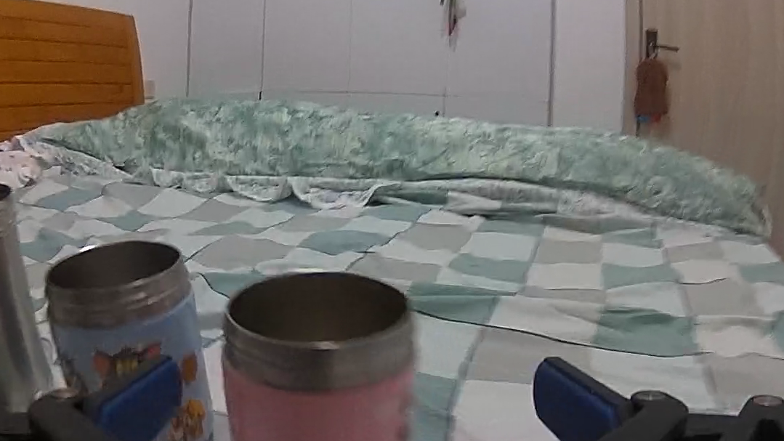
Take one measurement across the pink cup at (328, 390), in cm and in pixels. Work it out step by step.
Real span ≈ 7.4 cm
Edge pixels: (225, 392), (411, 390)
Span in pixels = √((411 − 225)² + (392 − 390)²) = 186 px
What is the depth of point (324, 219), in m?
0.888
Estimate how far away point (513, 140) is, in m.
1.045
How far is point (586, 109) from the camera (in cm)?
202.6
